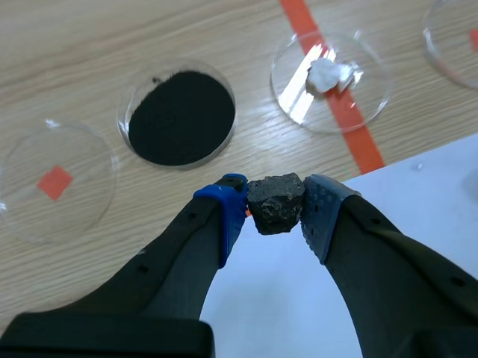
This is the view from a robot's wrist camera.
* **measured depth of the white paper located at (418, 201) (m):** 0.210
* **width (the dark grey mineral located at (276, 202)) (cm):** 2.4
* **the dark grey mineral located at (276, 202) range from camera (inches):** 5.0
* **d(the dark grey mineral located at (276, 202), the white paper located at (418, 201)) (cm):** 14.1
